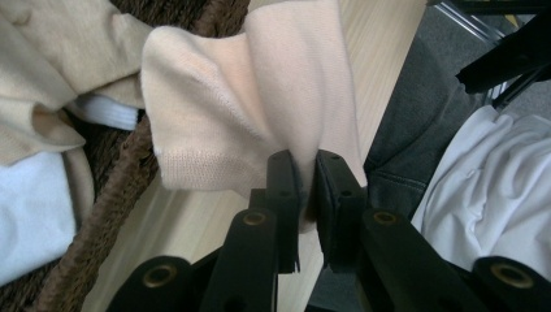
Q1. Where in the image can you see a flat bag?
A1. I don't see any flat bag in this image.

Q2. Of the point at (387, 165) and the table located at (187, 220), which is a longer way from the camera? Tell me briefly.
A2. The farther one is the point at (387, 165).

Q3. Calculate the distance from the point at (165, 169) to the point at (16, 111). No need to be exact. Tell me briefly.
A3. My estimate is 3 inches.

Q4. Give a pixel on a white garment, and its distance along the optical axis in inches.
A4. (29, 215), 7 inches

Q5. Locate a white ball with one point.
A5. I can't see the white ball here.

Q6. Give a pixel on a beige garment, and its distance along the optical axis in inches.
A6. (59, 72), 7 inches

